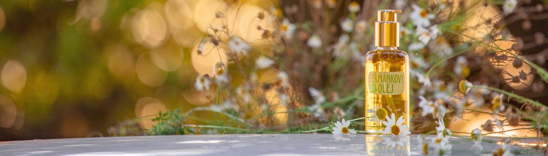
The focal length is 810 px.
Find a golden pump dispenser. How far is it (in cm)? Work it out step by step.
Location: (387, 74)
Edges: (381, 131), (388, 9)
Span in the image = √((388 - 381)² + (131 - 9)²) = 122 px
Actual span ≈ 13.1 cm
Depth = focal length · actual span / span in the image = 810 · 13.1 / 122 = 87.0 cm
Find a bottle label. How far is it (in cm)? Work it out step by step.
Location: (385, 83)
Edges: (367, 82), (404, 83)
Span in the image = √((404 - 367)² + (83 - 82)²) = 37 px
Actual span ≈ 4.0 cm
Depth = focal length · actual span / span in the image = 810 · 4.0 / 37 = 87.6 cm
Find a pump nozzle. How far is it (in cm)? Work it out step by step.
Location: (387, 28)
Edges: (386, 46), (388, 9)
Span in the image = √((388 - 386)² + (46 - 9)²) = 37 px
Actual span ≈ 4.0 cm
Depth = focal length · actual span / span in the image = 810 · 4.0 / 37 = 87.6 cm
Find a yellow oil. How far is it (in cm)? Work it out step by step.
Location: (387, 101)
Edges: (381, 131), (388, 47)
Span in the image = √((388 - 381)² + (131 - 47)²) = 84 px
Actual span ≈ 9.1 cm
Depth = focal length · actual span / span in the image = 810 · 9.1 / 84 = 87.8 cm
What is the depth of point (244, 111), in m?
1.216
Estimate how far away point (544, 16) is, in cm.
126.9
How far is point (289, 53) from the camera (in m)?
1.257
